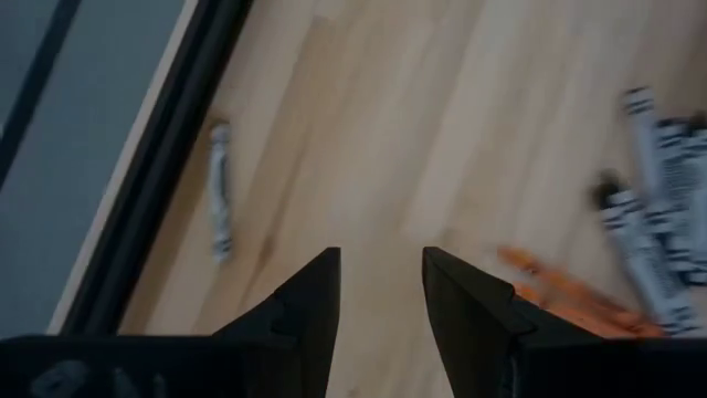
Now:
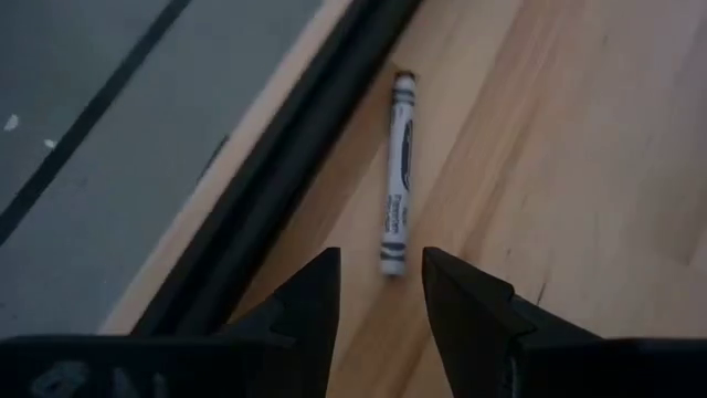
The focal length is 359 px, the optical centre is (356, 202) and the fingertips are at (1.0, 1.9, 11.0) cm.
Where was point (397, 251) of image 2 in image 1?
[224, 245]
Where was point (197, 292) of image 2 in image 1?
[102, 289]
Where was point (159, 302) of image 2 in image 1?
[79, 298]
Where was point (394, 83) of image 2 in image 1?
[210, 131]
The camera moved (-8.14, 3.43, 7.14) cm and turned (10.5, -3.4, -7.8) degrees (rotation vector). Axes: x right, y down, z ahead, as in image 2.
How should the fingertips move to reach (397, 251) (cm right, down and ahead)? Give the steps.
In image 1: (224, 245)
Lens distortion: small
Without the rotation = (224, 245) rotated by (-10.5, 3.4, 7.8) degrees = (234, 295)
Parallax in x = 234 - 397 = -163 px
Pixels from centre = 234 - 356 = -122 px
Depth = (focal length * move right - pixels from centre * move ahead) / parallax = (359 * (-8.14) - (-122) * 7.14) / (-163) = (-2922.26 - (-871.08)) / (-163) = -2051.18 / (-163) = 12.6 cm
Right of the camera = (x - centre x) * depth / focal length = (397 - 356) * 12.6 / 359 = 1.4 cm
Down from the camera = (y - centre y) * depth / focal length = (251 - 202) * 12.6 / 359 = 1.7 cm
From the fingertips = (right, down, depth) - fingertips = (1.4, 1.7, 12.6) - (1.0, 1.9, 11.0) = (0.4, -0.2, 1.6) cm
Between the fingers? no
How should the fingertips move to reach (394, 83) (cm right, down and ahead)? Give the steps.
In image 1: (210, 131)
Lens distortion: small
Without the rotation = (210, 131) rotated by (-10.5, 3.4, 7.8) degrees = (243, 181)
Parallax in x = 243 - 394 = -151 px
Pixels from centre = 243 - 356 = -113 px
Depth = (focal length * move right - pixels from centre * move ahead) / parallax = (359 * (-8.14) - (-113) * 7.14) / (-151) = (-2922.26 - (-806.82)) / (-151) = -2115.44 / (-151) = 14.0 cm
Right of the camera = (x - centre x) * depth / focal length = (394 - 356) * 14.0 / 359 = 1.5 cm
Down from the camera = (y - centre y) * depth / focal length = (83 - 202) * 14.0 / 359 = -4.6 cm
From the fingertips = (right, down, depth) - fingertips = (1.5, -4.6, 14.0) - (1.0, 1.9, 11.0) = (0.5, -6.5, 3.0) cm
Between the fingers? no
